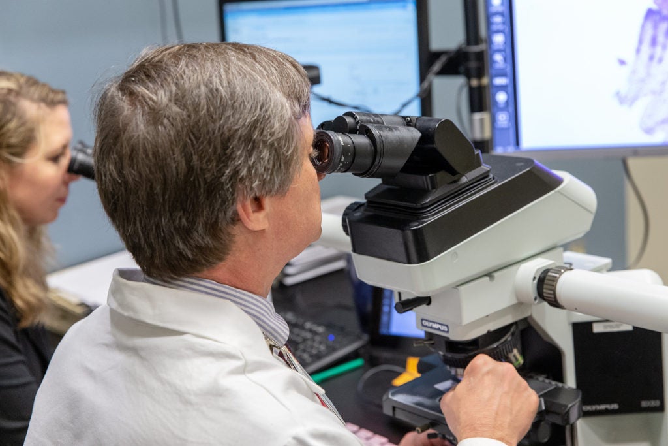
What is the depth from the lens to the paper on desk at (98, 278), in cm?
191.3
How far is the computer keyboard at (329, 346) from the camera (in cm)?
150.1
